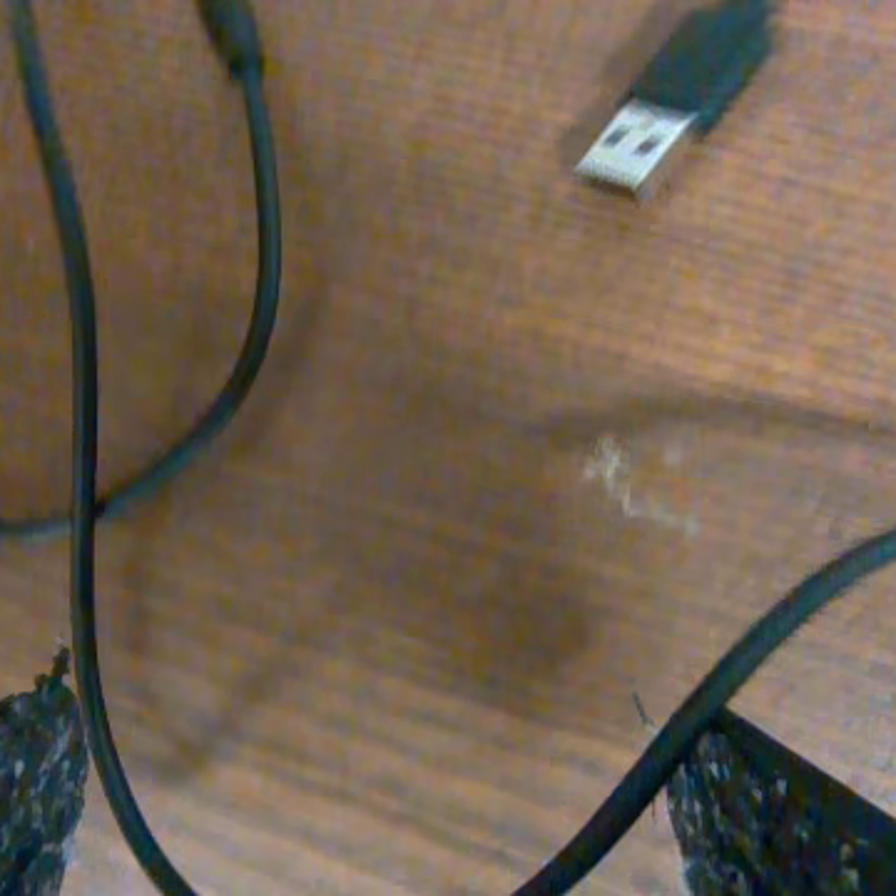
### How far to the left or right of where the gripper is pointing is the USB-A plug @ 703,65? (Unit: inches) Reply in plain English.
The lateral move that lines the hand up with the USB-A plug @ 703,65 is 1.9 inches right.

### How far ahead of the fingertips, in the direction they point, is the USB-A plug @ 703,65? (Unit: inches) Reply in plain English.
Along the gripper's pointing direction, the USB-A plug @ 703,65 lies ahead of the fingertips by 2.5 inches.

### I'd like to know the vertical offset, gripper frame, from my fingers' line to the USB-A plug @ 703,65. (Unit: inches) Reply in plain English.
In the gripper's frame, the USB-A plug @ 703,65 sits relative to its pointing line, up or down, at 2.8 inches up.

